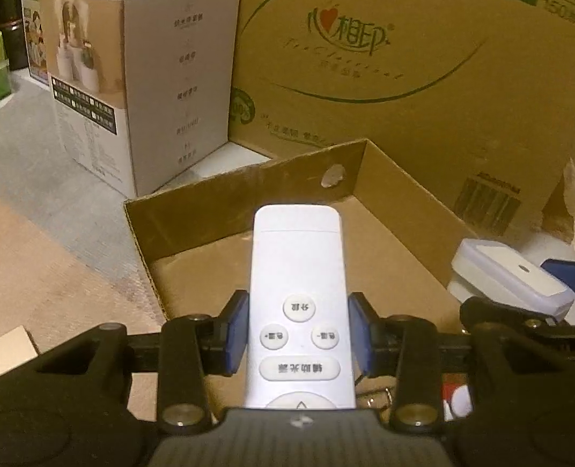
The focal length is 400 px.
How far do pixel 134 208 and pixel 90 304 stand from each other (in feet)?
0.262

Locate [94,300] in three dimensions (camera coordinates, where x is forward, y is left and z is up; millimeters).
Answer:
(263, 139, -50)

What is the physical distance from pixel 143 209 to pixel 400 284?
0.663 ft

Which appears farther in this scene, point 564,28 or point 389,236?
point 389,236

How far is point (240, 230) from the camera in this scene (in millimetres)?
323

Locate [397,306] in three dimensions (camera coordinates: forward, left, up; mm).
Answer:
(295, -84, -57)

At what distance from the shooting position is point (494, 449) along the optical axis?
4.9cm

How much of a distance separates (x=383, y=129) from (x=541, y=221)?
0.761 ft

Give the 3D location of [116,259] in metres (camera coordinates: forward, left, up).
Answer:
(0.292, 0.133, -0.022)

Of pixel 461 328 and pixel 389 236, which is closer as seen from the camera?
pixel 461 328

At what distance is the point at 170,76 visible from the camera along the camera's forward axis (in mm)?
294

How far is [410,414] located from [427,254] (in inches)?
10.72

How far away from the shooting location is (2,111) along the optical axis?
410 mm

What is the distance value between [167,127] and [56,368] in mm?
280

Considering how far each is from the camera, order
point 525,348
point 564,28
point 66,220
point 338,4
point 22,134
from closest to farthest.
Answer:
point 525,348
point 564,28
point 338,4
point 66,220
point 22,134

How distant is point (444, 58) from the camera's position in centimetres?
26.1

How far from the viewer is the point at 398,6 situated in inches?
9.96

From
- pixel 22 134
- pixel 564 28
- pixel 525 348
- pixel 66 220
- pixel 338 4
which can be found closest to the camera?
pixel 525 348

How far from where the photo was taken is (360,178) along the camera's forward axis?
0.360 meters

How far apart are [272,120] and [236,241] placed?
135mm

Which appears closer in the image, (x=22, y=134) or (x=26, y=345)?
(x=26, y=345)

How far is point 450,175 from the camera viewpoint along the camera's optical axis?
31.9 cm

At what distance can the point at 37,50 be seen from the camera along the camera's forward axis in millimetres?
435
